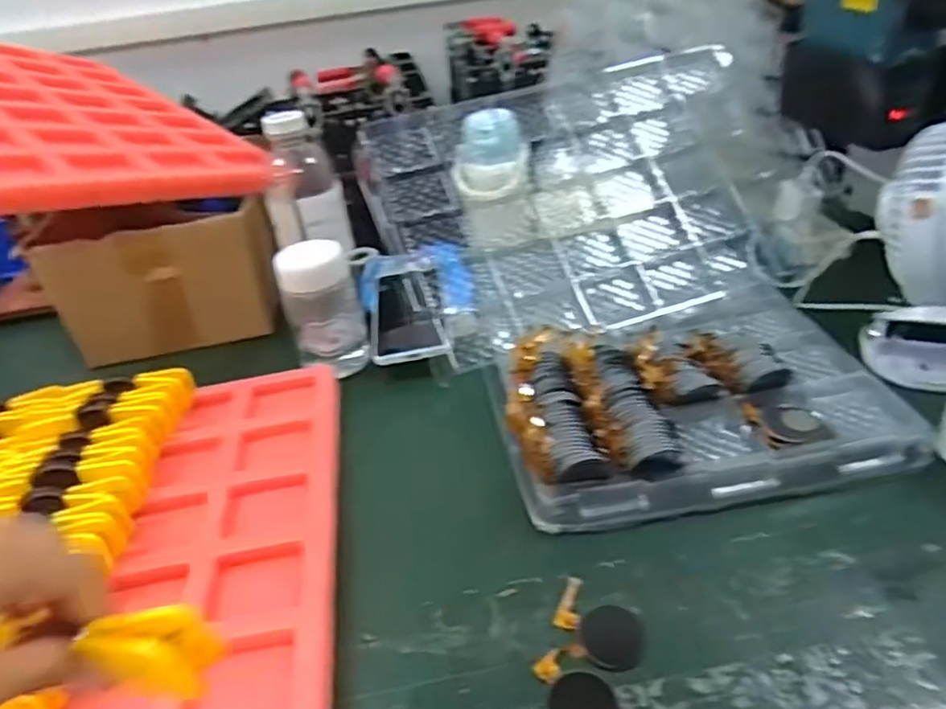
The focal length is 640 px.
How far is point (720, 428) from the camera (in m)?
0.518
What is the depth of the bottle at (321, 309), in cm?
65.0
